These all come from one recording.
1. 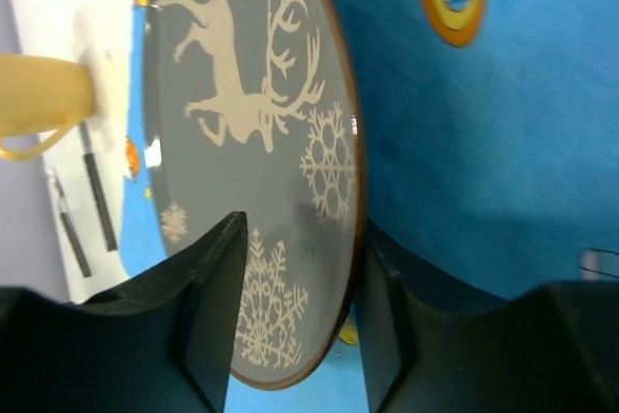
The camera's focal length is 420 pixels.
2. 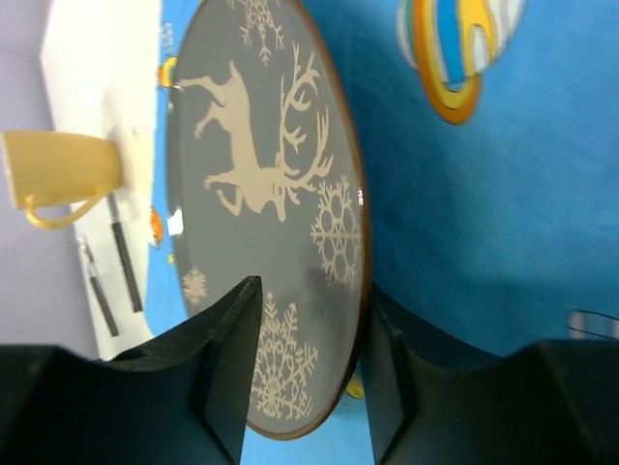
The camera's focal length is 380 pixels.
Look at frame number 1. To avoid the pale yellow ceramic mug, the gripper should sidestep right.
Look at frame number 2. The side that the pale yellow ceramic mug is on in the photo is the left.
